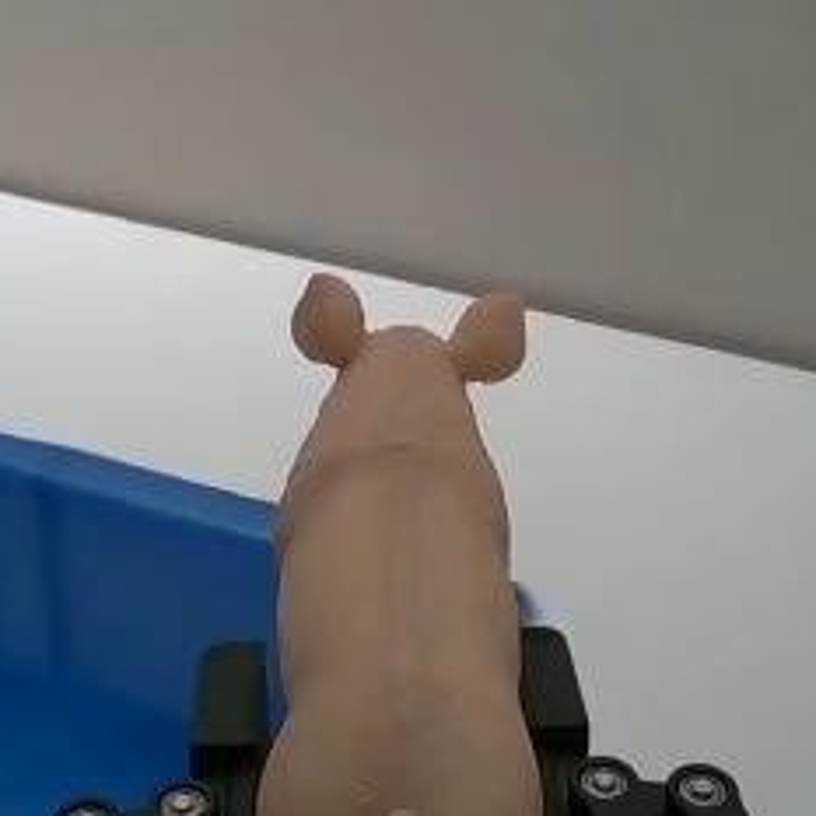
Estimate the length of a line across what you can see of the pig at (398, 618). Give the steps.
True size ≈ 2.6 cm
Edges: (279, 612), (520, 626)
Size in the image = √((520 − 279)² + (626 − 612)²) = 241 px
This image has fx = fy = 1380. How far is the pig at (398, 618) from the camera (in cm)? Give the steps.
Distance from the camera = focal length × true size / size in the image = 1380 × 2.6 / 241 = 14.9 cm
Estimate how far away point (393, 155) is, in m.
0.575
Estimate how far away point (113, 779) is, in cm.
35.0
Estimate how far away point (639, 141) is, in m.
0.533
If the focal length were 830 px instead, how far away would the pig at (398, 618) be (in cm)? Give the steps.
Distance from the camera = focal length × true size / size in the image = 830 × 2.6 / 241 = 9.0 cm
